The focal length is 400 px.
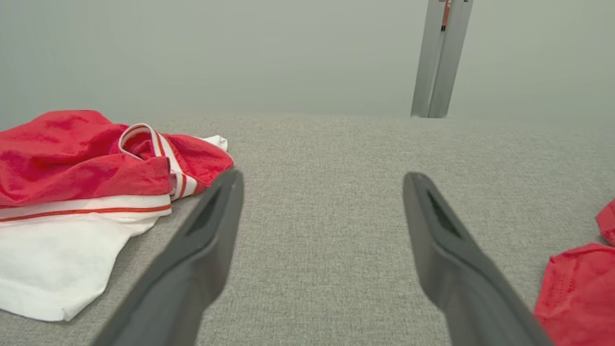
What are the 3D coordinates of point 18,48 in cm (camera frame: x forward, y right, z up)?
(74.7, -55.7, 24.0)

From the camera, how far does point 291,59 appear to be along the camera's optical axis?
751 mm

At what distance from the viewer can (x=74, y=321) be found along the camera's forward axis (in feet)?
0.783

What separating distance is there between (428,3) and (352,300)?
0.615 m

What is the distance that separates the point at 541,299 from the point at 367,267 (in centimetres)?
11.1

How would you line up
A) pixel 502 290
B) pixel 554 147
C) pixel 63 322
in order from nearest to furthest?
pixel 502 290
pixel 63 322
pixel 554 147

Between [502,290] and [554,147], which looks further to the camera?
[554,147]

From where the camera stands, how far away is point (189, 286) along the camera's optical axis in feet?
0.247

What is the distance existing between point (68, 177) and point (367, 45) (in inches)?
22.82

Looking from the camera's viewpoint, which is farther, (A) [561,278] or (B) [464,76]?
(B) [464,76]

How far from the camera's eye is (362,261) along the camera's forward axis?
276mm

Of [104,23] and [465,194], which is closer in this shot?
[465,194]

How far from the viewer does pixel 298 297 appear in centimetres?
25.2

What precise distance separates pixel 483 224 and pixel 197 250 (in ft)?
0.918

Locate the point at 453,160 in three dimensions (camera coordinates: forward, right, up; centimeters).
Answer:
(39.1, 14.4, 1.3)

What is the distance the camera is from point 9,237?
0.865 ft

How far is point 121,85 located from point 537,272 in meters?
0.776

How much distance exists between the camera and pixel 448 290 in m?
0.081

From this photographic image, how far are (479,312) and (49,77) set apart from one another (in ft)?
3.013

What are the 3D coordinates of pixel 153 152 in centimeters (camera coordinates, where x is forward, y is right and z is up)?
(32.6, -12.6, 1.7)

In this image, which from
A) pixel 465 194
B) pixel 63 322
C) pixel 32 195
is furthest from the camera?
pixel 465 194

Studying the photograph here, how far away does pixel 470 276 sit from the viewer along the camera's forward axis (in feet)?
0.250

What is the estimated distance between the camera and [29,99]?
0.805m
